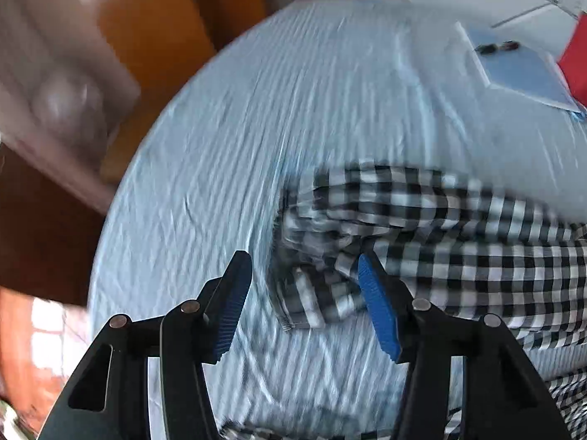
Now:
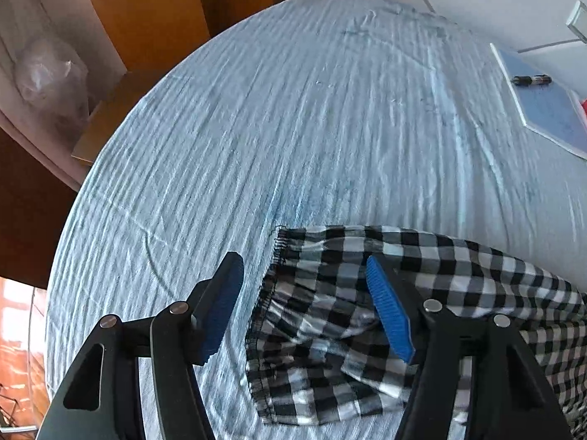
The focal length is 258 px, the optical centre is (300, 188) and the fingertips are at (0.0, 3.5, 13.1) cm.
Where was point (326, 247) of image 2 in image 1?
[316, 187]
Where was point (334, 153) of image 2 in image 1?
[321, 126]
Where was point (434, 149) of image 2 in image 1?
[401, 111]
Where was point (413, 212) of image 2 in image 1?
[386, 158]
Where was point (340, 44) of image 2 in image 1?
[322, 44]
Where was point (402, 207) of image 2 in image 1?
[376, 155]
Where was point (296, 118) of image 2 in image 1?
[291, 104]
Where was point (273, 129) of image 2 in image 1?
[275, 114]
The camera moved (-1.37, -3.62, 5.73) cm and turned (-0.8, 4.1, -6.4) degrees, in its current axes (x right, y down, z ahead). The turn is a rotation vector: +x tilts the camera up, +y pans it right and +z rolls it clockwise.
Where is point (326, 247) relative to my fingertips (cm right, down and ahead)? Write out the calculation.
Match in image 1: (316, 187)
Lens distortion: small
With the camera's turn undone = (316, 187) rotated by (0.8, -4.1, 6.4) degrees = (298, 184)
Shift in y = 184 - 247 = -63 px
Pixels from centre = 184 - 188 = -4 px
Depth = (focal length * move down - pixels from centre * move ahead) / shift = (258 * (-3.62) - (-4) * 5.73) / (-63) = (-933.96 - (-22.92)) / (-63) = -911.04 / (-63) = 14.5 cm
Right of the camera = (x - centre x) * depth / focal length = (326 - 300) * 14.5 / 258 = 1.5 cm
Down from the camera = (y - centre y) * depth / focal length = (247 - 188) * 14.5 / 258 = 3.3 cm
From the fingertips = (right, down, depth) - fingertips = (1.5, 3.3, 14.5) - (0.0, 3.5, 13.1) = (1.5, -0.2, 1.4) cm
Between the fingers? maybe
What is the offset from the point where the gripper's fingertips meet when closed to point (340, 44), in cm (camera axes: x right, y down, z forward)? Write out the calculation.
Match in image 1: (322, 44)
Lens distortion: noticeable, but triangulation still works here
With the camera's turn undone = (322, 44) rotated by (0.8, -4.1, 6.4) degrees = (320, 42)
Shift in x = 320 - 340 = -20 px
Pixels from centre = 320 - 300 = 20 px
Depth = (focal length * move right - pixels from centre * move ahead) / shift = (258 * (-1.37) - 20 * 5.73) / (-20) = (-353.46 - 114.6) / (-20) = -468.06 / (-20) = 23.4 cm
Right of the camera ~ 4.1 cm
Down from the camera ~ -15.0 cm
From the fingertips = (right, down, depth) - fingertips = (4.1, -15.0, 23.4) - (0.0, 3.5, 13.1) = (4.1, -18.5, 10.3) cm
Between the fingers? no
